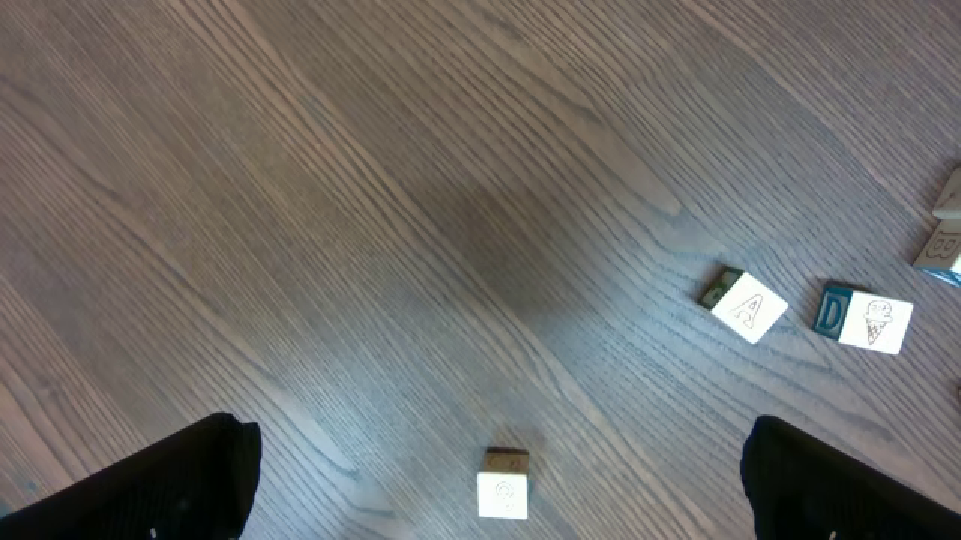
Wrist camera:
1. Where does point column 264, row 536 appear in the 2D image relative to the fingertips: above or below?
below
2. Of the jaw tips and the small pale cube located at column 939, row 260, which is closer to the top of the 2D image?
the small pale cube located at column 939, row 260
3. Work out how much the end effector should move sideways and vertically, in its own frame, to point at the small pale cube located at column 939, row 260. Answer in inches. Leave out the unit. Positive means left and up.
[-9.9, -1.5]
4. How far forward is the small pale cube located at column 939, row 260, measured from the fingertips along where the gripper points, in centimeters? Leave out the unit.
17.1
